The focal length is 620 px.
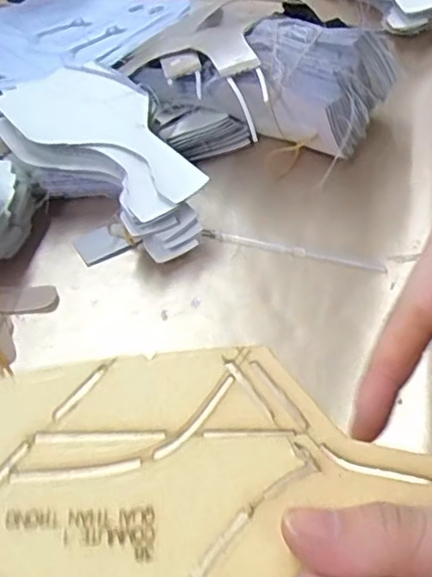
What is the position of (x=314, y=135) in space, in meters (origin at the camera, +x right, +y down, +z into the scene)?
(0.070, -0.109, 0.440)

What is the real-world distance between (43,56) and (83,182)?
0.563 feet

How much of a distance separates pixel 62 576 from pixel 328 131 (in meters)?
0.354

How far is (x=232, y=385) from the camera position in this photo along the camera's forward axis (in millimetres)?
170

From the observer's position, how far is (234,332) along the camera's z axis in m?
0.370

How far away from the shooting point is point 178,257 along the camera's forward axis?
1.352ft

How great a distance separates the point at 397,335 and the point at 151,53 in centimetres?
34.6

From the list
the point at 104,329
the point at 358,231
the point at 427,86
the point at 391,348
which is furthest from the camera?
the point at 427,86

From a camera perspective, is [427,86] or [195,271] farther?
[427,86]

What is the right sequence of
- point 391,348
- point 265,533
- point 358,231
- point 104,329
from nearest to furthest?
point 265,533 < point 391,348 < point 104,329 < point 358,231

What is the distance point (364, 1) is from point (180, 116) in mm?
251

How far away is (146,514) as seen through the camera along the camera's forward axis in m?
0.151

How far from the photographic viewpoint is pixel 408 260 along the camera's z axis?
1.298 ft

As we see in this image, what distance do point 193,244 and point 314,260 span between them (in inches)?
3.16

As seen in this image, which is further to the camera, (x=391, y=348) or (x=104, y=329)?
(x=104, y=329)

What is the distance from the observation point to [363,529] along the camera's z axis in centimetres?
14.0

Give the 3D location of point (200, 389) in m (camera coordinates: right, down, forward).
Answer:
(-0.004, 0.028, 0.169)

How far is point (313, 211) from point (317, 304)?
8.4 centimetres

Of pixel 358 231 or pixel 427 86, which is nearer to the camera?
pixel 358 231

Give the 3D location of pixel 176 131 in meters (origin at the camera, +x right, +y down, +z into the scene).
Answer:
(-0.029, -0.116, 0.461)

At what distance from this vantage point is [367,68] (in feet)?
1.467

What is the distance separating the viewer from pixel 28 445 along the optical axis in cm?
15.8

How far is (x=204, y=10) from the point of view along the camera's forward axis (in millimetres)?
482
